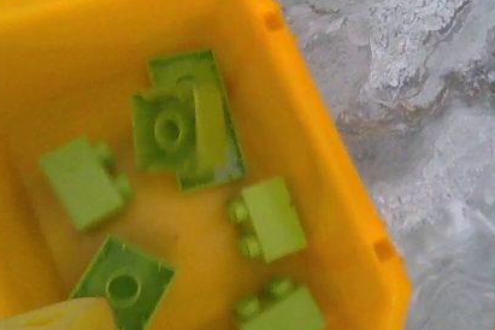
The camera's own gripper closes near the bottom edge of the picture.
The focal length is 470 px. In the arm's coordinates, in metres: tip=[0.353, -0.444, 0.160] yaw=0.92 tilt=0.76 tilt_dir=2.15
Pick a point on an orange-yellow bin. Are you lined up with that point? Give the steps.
Orange-yellow bin: pixel (51, 63)
Spot straight below the gripper: (218, 297)
Gap right in the image ~ -0.071 m
Gap up in the image ~ 0.087 m
Image right, in the arm's axes = (cos(yaw), sin(yaw)) = (cos(0.92), sin(0.92)) = (0.606, 0.796)
Image up, in the arm's axes = (-sin(yaw), cos(yaw)) = (-0.796, 0.606)
Move = gap right * image right + gap up * image up = -0.071 * (0.606, 0.796) + 0.087 * (-0.796, 0.606) = (-0.112, -0.004) m
Target = tip + move = (0.353, -0.444) + (-0.112, -0.004) = (0.241, -0.448) m
Distance to move = sqrt((-0.112)**2 + (-0.004)**2) = 0.112 m
Lined up (within 0.02 m)? 0.112 >= 0.02, so no
